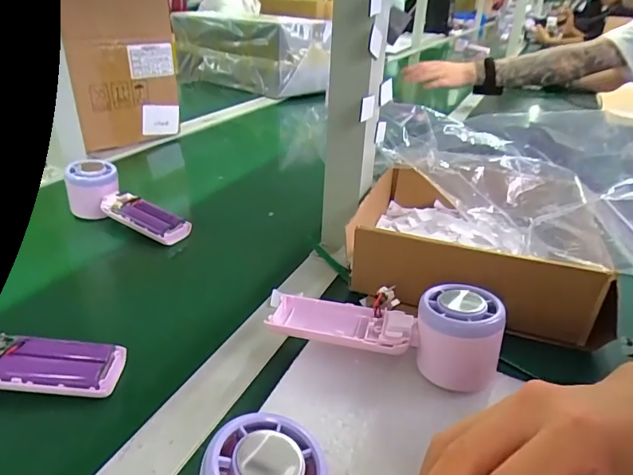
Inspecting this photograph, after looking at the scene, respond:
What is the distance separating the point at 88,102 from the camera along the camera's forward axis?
0.697 m

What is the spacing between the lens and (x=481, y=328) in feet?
0.955

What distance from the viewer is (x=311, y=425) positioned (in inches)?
11.39

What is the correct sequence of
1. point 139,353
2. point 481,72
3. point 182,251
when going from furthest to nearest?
point 481,72
point 139,353
point 182,251

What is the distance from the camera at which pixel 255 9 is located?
1.685 m

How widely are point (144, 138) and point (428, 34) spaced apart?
1833 millimetres

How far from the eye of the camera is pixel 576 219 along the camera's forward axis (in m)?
0.381

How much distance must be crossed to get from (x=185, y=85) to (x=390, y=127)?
3.320 feet

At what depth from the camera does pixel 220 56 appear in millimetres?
1231

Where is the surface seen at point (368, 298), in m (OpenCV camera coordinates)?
(0.047, 0.055, 0.415)

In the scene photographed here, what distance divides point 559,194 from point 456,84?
722 millimetres

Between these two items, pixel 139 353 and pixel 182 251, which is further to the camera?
pixel 139 353

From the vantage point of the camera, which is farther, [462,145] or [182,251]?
[182,251]

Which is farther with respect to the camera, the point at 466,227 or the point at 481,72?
the point at 481,72

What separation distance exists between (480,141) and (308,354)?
284 millimetres

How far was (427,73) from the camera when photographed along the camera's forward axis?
1035 millimetres

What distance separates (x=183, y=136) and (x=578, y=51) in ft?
2.907

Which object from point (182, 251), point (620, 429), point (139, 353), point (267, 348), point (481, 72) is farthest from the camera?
point (481, 72)

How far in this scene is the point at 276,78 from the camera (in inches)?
44.24

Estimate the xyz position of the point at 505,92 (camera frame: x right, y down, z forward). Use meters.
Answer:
(0.463, -0.354, 1.116)

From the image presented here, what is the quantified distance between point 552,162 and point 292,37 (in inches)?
30.41

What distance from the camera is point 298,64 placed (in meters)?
1.070

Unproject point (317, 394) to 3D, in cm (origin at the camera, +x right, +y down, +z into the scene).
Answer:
(0.1, 10.7, 31.1)
